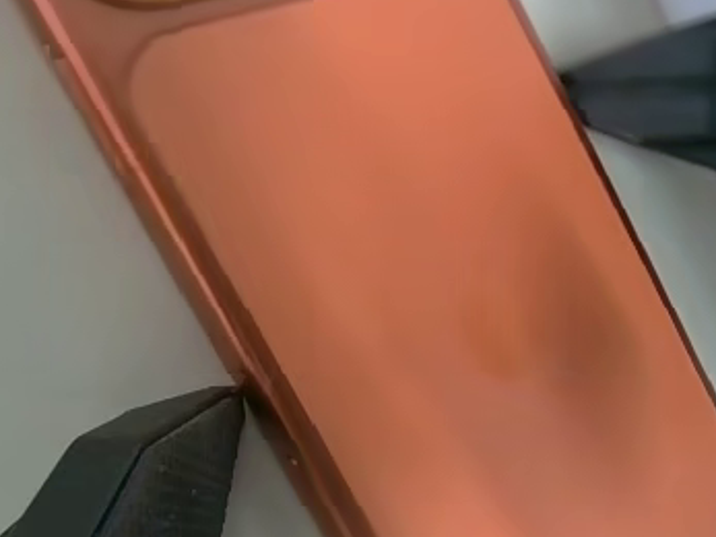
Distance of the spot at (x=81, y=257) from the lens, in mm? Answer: 96 mm
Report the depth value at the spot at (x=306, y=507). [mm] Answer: 96 mm
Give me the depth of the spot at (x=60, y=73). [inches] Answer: 3.7 in
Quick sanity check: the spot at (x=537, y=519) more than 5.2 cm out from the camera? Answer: Yep
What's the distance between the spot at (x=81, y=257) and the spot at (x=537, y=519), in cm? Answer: 6.5 cm
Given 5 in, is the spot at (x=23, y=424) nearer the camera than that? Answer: Yep
